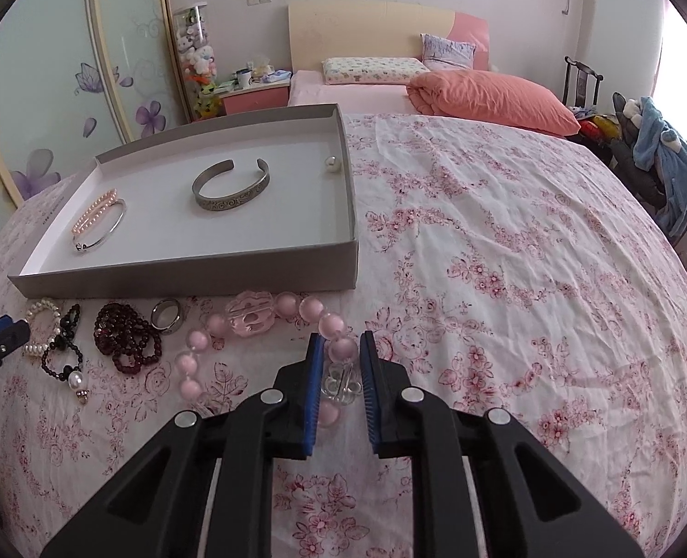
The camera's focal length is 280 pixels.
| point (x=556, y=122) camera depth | 79 cm |
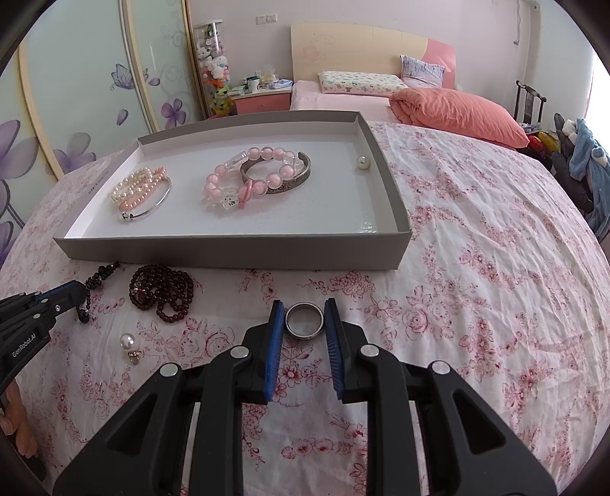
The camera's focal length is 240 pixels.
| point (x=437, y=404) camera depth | 5 cm |
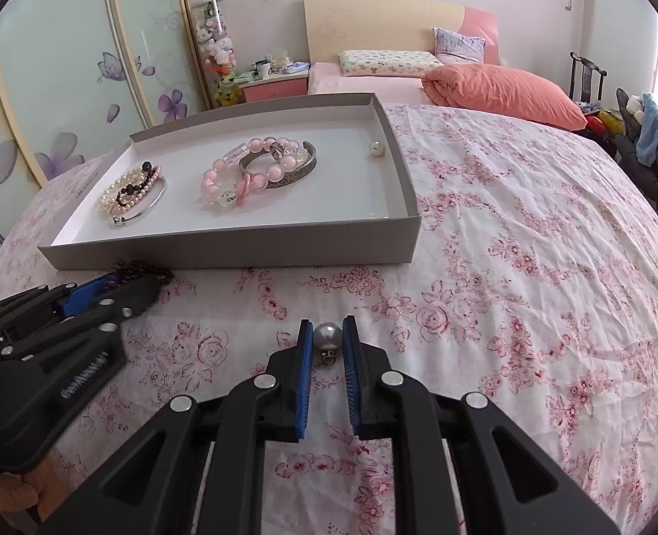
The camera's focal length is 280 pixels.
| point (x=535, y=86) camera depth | 71 cm |
